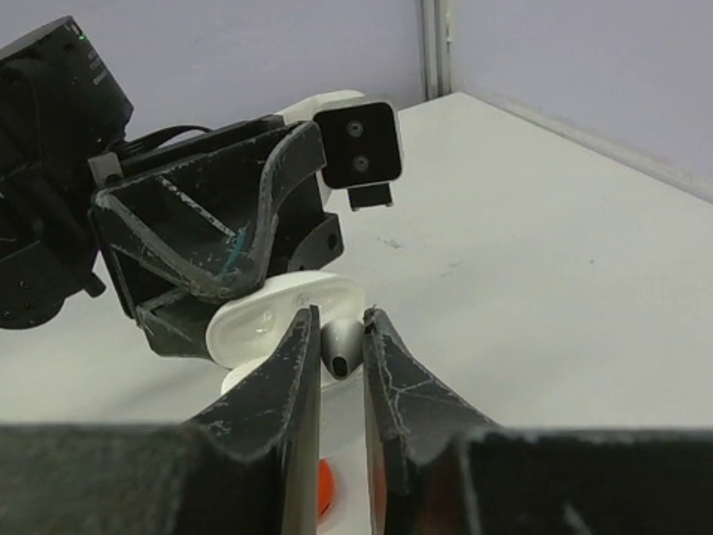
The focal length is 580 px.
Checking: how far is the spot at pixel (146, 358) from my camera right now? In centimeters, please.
45.8 centimeters
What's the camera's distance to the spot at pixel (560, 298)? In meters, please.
0.454 meters
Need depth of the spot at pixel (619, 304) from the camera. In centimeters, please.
44.1 centimeters
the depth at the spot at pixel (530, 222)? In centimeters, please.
54.3 centimeters
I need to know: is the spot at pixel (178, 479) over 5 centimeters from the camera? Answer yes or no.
no
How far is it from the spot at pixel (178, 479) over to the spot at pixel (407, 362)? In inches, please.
2.9 inches
